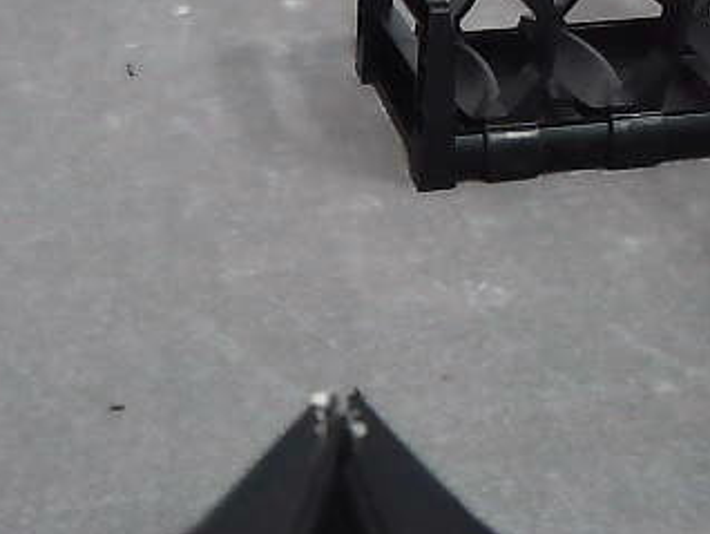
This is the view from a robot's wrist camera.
<question>Quick one: pixel <525, 304> nearer the lens than pixel <5, 532>? (yes/no)</question>
<answer>No</answer>
<question>Quick one: pixel <50, 510> nearer the lens than pixel <425, 92>? (yes/no)</question>
<answer>Yes</answer>
<question>Quick one: pixel <619, 494> nearer the lens than pixel <389, 528>? (yes/no)</question>
<answer>No</answer>
